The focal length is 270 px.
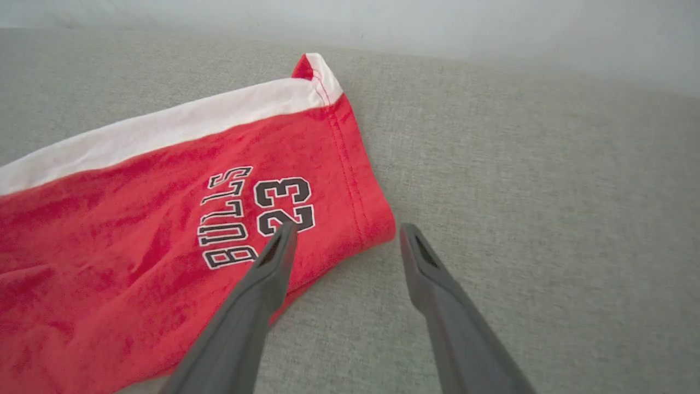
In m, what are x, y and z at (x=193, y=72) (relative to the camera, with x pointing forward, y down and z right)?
(0.244, -0.112, -0.141)

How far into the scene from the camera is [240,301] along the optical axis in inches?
2.85

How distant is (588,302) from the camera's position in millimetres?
145

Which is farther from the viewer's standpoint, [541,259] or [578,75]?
[578,75]

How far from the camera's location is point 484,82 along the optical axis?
0.740 feet

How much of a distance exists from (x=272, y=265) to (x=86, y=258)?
0.137m

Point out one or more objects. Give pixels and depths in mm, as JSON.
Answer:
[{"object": "hem", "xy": [350, 164], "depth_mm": 179}]

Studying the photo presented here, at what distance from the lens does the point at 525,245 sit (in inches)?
6.30

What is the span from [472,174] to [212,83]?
225 mm

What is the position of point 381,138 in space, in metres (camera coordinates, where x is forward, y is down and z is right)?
(0.198, -0.042, 0.025)

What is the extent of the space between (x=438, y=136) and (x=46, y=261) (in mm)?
257

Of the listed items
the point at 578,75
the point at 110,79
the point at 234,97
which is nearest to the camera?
the point at 234,97

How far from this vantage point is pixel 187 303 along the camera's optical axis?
12.9cm

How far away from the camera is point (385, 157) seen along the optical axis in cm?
19.0

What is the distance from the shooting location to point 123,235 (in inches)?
6.08

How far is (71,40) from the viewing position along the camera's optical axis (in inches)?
11.49

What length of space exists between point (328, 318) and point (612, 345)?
15.3 centimetres

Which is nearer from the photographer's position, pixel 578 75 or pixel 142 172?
pixel 142 172
